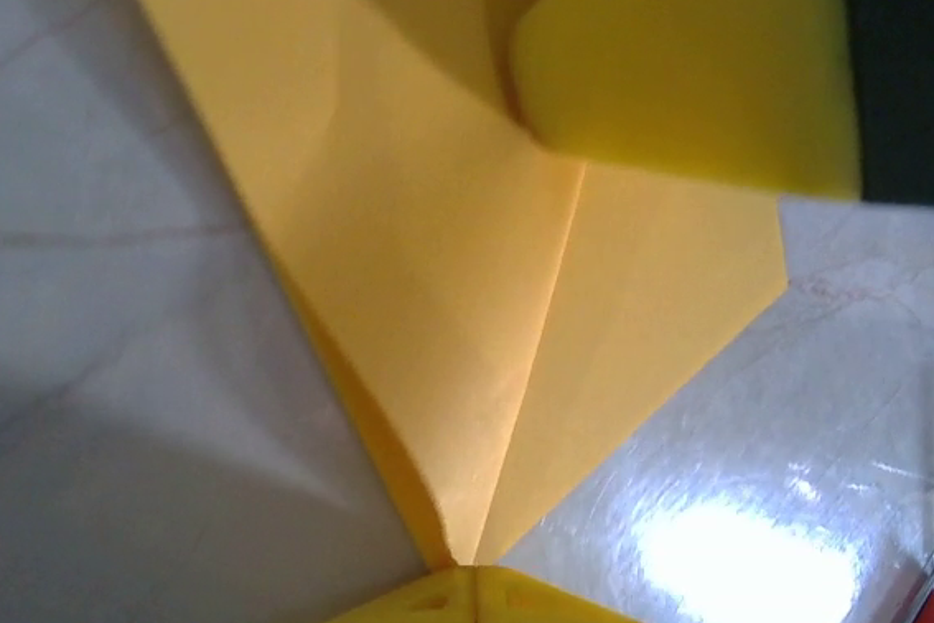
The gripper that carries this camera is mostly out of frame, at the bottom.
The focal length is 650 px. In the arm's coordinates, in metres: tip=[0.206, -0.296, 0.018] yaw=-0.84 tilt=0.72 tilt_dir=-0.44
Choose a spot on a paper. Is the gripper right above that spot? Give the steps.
Paper: at (480, 292)
Going straight down, the gripper lands at: (461, 595)
Error right in the picture ≈ 0.003 m
Error up in the picture ≈ 0.044 m
Picture right, in the arm's axes = (cos(yaw), sin(yaw)) = (cos(-0.84), sin(-0.84)) = (0.667, -0.745)
Picture up, in the arm's axes = (-sin(yaw), cos(yaw)) = (0.745, 0.667)
Move = error right × picture right + error up × picture up = 0.003 × (0.667, -0.745) + 0.044 × (0.745, 0.667) = (0.035, 0.027) m
New position = tip + move = (0.206, -0.296) + (0.035, 0.027) = (0.241, -0.269) m
Length of the move = √(0.035² + 0.027²) = 0.044 m
Lined up (within 0.02 m)? 0.044 ≥ 0.02, so no
